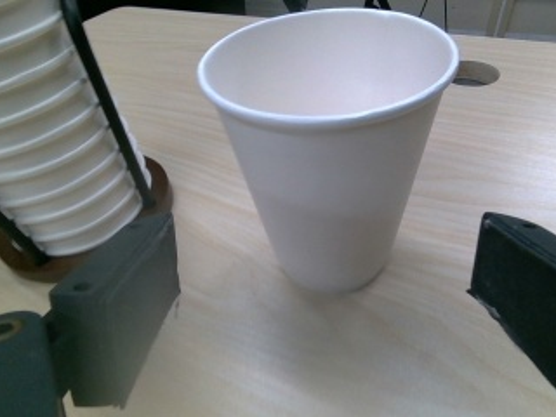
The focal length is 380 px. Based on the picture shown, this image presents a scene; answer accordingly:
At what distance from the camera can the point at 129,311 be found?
2.81 inches

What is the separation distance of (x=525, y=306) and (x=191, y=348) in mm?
141

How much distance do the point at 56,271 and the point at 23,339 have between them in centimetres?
16.9

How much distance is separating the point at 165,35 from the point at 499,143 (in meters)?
0.417

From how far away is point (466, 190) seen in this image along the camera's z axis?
0.737 ft

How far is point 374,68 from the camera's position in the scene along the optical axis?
167mm

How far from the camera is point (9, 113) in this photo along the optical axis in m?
0.159

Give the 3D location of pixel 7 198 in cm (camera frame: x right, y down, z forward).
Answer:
(-12.9, -0.5, 18.3)

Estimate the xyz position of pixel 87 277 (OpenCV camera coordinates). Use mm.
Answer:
(-33, 12, 68)

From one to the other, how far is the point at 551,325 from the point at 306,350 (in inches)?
4.37

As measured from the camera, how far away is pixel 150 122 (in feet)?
1.080

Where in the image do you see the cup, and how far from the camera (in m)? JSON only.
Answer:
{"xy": [332, 148], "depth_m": 0.113}

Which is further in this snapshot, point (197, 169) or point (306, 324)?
point (197, 169)

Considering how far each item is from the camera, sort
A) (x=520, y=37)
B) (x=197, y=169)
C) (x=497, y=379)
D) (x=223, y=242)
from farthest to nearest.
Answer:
1. (x=520, y=37)
2. (x=197, y=169)
3. (x=223, y=242)
4. (x=497, y=379)

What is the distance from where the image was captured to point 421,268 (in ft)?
0.622

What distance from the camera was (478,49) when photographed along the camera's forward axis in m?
0.356

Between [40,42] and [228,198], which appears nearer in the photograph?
[40,42]

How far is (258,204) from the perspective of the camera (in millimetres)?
159
